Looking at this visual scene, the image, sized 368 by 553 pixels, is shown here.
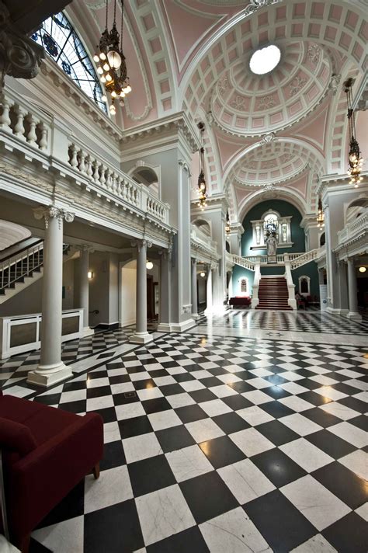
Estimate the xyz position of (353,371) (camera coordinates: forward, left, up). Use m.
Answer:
(4.60, -3.59, -2.01)

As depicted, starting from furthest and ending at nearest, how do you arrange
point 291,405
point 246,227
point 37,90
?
point 246,227 > point 37,90 > point 291,405

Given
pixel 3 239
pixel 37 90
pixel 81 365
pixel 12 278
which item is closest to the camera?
pixel 81 365

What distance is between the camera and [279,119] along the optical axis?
15188mm

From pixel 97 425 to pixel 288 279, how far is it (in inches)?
740

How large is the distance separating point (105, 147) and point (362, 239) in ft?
40.5

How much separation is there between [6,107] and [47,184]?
121 cm

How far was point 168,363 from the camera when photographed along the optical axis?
16.9ft

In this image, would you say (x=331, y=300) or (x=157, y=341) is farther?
(x=331, y=300)

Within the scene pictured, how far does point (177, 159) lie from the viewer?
9008mm

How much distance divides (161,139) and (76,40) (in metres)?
4.37

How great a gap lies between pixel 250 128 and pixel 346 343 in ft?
51.2

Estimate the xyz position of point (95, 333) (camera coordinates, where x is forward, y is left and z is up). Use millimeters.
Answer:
(8734, 3535, -2289)

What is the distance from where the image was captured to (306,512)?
1691 mm

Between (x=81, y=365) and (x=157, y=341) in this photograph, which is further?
(x=157, y=341)

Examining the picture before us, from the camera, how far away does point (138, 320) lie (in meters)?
7.36

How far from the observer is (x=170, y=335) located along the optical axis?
8.14m

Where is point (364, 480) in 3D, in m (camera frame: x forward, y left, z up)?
(2.00, -1.65, -1.87)

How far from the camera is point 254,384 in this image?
4039 millimetres

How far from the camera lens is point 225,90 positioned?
1386 cm

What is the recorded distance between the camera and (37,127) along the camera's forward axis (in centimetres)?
420

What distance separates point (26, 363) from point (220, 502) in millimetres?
5476
